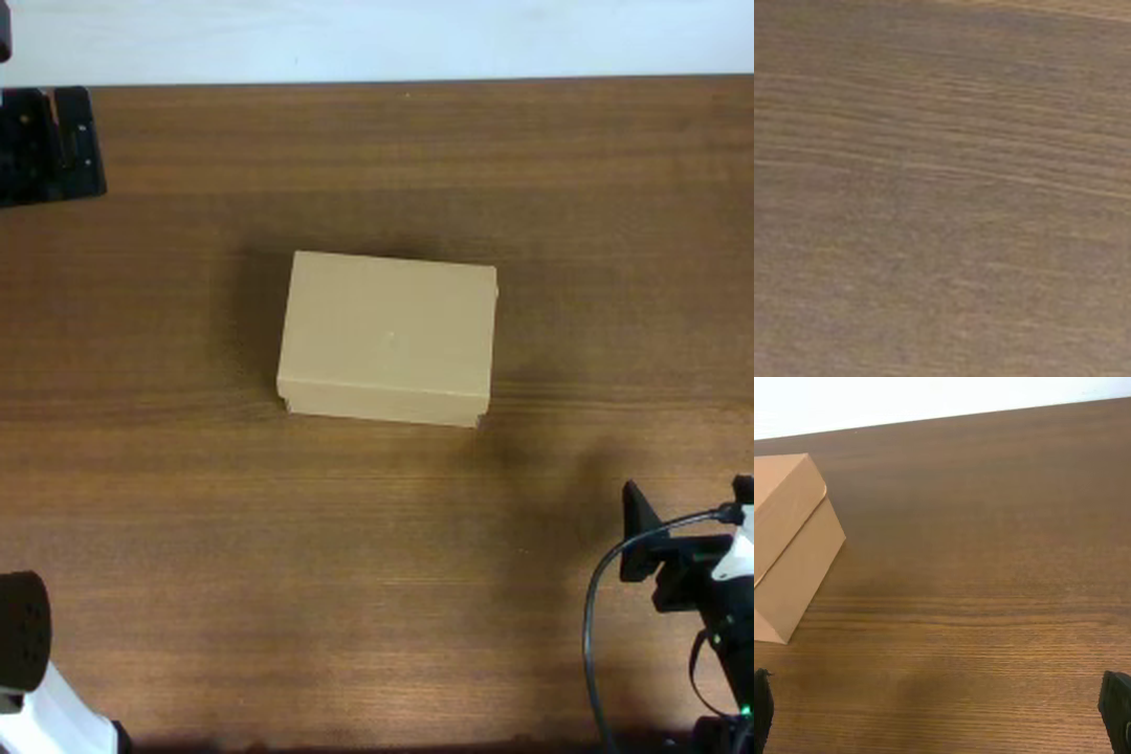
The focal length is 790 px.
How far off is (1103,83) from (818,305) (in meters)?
0.201

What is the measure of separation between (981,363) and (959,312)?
3.0 cm

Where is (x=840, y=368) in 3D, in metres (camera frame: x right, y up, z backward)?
(-0.053, -0.097, -0.437)

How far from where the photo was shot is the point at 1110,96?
446mm

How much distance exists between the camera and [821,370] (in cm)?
43.8

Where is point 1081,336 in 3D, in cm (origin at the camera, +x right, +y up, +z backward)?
(7.6, -8.1, -42.6)

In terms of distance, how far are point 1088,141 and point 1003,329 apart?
115 millimetres

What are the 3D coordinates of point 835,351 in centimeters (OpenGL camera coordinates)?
(-5.6, -8.8, -43.9)

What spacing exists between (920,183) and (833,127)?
5.9 cm

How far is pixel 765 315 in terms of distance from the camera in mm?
447

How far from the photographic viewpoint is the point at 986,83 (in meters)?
0.455

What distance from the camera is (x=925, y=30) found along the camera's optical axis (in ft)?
1.521

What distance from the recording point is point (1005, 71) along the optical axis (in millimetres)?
455

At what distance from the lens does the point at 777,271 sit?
45.0cm

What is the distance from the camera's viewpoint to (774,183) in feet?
1.503

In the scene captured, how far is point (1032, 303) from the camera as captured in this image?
43.2 cm
